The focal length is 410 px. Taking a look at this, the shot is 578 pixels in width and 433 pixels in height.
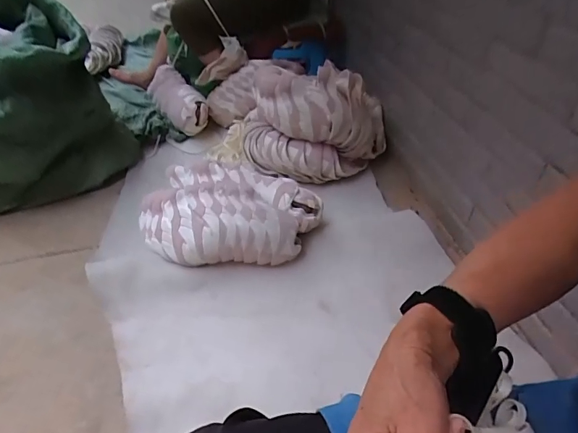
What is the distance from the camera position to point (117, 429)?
2.437 feet

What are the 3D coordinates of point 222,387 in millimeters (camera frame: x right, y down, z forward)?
(-127, 327, 778)

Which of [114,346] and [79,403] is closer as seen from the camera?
[79,403]

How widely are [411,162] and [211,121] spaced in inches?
30.50

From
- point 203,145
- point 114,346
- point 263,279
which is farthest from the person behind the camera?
point 203,145

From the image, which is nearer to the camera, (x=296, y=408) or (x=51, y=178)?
(x=296, y=408)

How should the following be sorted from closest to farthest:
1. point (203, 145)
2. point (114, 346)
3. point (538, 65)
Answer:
point (538, 65) < point (114, 346) < point (203, 145)

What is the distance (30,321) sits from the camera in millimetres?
902

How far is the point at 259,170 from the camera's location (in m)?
1.302

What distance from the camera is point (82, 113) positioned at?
3.907 feet

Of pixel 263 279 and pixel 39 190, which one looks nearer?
pixel 263 279

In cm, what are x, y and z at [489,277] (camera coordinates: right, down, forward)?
(14.4, 4.4, 29.1)

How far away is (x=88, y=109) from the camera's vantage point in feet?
4.042

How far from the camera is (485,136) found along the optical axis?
832 millimetres

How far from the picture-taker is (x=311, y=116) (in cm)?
115.2

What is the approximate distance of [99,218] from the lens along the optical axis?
1223mm

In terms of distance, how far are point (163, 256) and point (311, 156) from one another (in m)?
0.486

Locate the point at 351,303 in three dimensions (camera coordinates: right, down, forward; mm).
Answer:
(145, 202, 942)

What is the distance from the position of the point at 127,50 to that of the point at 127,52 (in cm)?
2.8

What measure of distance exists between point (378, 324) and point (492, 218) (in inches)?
13.49

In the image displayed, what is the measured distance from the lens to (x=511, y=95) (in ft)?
2.441

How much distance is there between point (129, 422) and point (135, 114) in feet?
4.272

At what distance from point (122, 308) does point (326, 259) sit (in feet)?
1.614
